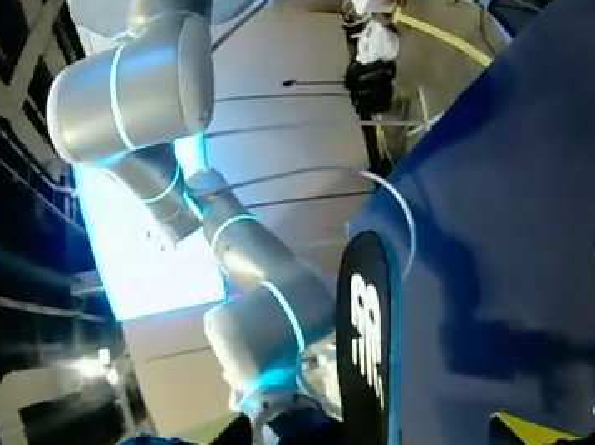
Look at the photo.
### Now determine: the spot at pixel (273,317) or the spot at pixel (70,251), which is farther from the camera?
Between the spot at pixel (273,317) and the spot at pixel (70,251), the one lying at greater depth is the spot at pixel (70,251).

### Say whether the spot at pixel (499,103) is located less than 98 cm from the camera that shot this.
yes

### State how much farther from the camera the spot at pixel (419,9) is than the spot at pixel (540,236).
Subtracting the depth of the spot at pixel (540,236) from that of the spot at pixel (419,9) gives 139.8 cm.

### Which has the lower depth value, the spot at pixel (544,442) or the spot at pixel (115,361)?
In this photo, of the spot at pixel (544,442) and the spot at pixel (115,361), the one closer to the camera is the spot at pixel (544,442).

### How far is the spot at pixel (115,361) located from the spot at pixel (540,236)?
Straight-line distance, the spot at pixel (115,361) to the spot at pixel (540,236): 653.1 cm.

